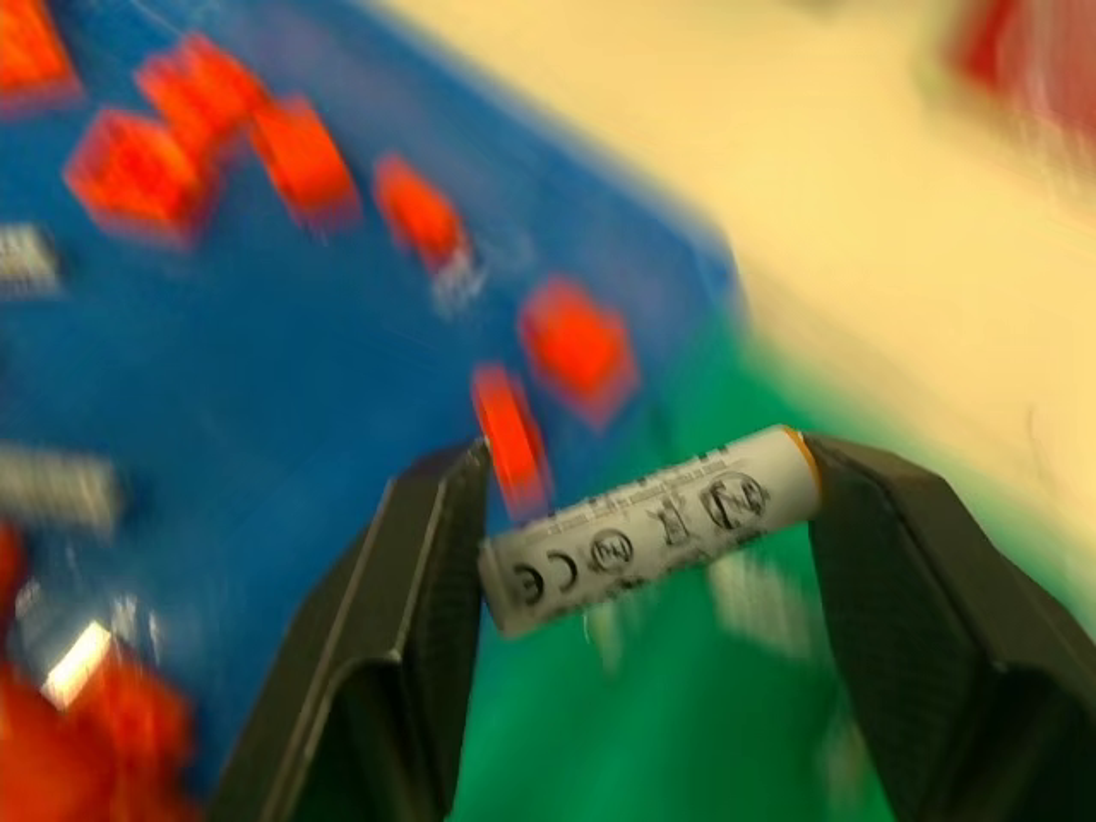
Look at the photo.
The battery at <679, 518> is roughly 1.3 centimetres across.
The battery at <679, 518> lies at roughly 9.1 centimetres from the camera.
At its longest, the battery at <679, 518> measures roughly 4.7 centimetres.
